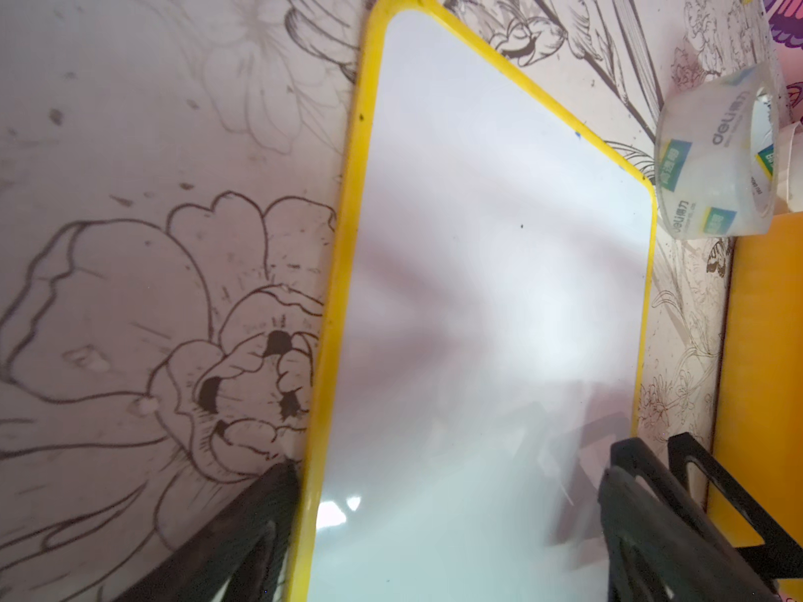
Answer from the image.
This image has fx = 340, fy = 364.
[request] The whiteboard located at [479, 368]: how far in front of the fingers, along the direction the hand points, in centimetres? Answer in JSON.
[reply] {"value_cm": 5}
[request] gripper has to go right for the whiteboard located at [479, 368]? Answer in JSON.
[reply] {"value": true}
